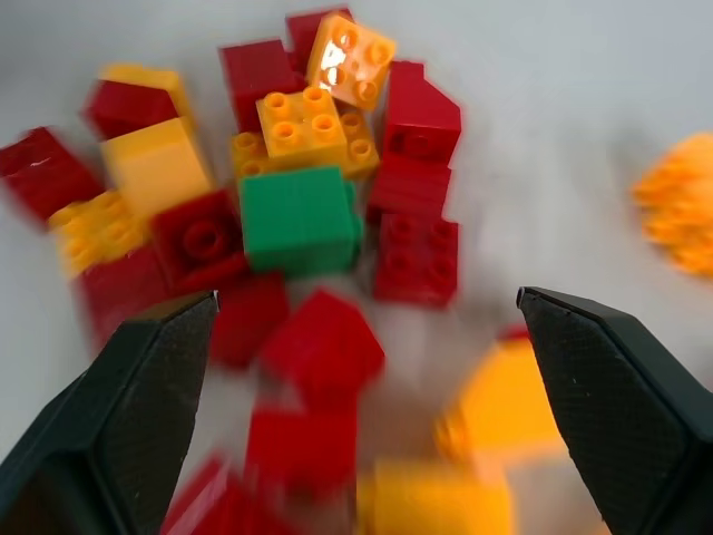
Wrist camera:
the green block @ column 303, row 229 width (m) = 0.04
